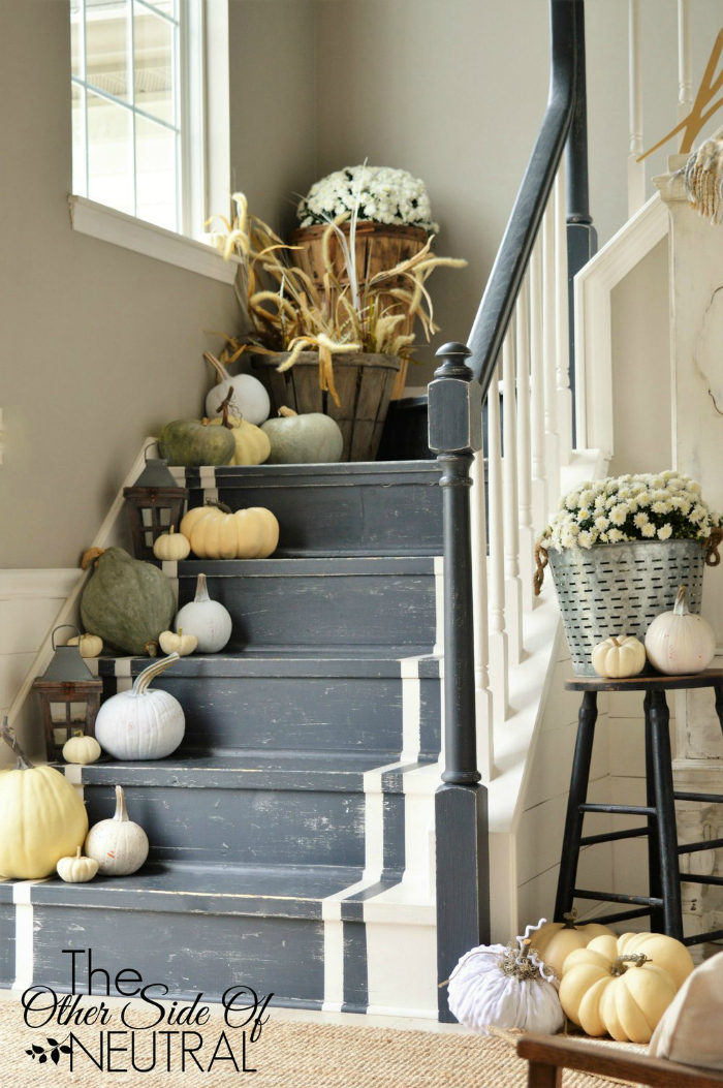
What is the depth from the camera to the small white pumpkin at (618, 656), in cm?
252.3
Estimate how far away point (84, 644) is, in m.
3.117
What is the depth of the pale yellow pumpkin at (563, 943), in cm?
242.2
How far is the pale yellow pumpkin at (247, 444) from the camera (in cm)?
372.7
